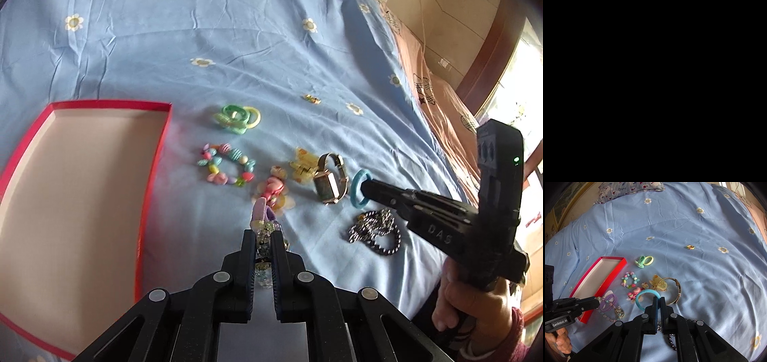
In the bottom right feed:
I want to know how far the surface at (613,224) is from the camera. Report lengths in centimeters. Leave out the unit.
45.6

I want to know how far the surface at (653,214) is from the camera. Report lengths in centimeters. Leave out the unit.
40.3

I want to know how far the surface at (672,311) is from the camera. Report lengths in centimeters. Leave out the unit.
8.8

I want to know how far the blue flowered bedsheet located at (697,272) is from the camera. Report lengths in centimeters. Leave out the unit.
19.8

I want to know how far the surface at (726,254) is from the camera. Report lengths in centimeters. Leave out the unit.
21.3

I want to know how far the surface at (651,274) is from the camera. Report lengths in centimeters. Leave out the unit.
24.2

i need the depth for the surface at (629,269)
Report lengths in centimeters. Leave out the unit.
28.7

